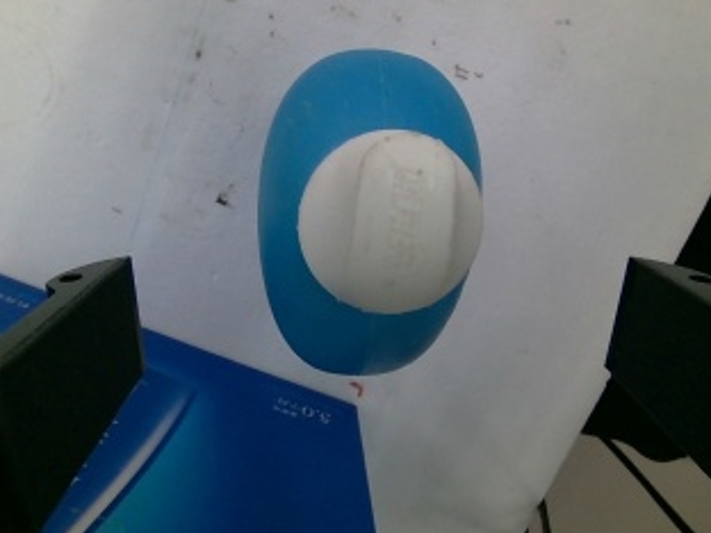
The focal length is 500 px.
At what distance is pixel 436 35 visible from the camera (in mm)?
259

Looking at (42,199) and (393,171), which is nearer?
(393,171)

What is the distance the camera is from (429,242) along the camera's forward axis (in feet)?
0.262

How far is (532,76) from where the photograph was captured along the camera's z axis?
0.269 metres

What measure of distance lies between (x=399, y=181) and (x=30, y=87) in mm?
258

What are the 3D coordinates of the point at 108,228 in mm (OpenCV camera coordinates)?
(-137, -21, 266)

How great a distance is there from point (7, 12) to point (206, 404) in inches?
8.67

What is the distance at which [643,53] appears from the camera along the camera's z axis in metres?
0.271

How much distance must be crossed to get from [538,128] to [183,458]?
0.242 m

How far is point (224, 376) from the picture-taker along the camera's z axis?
0.881 ft

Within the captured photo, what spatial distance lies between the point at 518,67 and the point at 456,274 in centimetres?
22.1

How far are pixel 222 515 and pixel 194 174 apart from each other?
6.69 inches

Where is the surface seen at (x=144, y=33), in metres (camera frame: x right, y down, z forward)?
(-0.108, -0.119, 0.246)

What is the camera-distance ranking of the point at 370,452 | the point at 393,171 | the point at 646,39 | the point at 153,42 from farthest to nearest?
the point at 370,452 > the point at 646,39 > the point at 153,42 > the point at 393,171

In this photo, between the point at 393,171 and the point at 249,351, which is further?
the point at 249,351

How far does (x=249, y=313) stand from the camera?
28.5cm

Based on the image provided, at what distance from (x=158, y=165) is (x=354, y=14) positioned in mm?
130

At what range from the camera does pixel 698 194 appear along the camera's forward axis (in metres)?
0.292

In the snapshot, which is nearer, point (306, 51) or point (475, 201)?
point (475, 201)

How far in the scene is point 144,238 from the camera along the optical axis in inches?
10.61

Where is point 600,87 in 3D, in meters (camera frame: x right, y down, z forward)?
(0.132, -0.097, 0.273)

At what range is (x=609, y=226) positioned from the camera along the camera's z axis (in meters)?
0.292

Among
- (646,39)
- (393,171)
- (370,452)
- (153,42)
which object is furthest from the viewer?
(370,452)
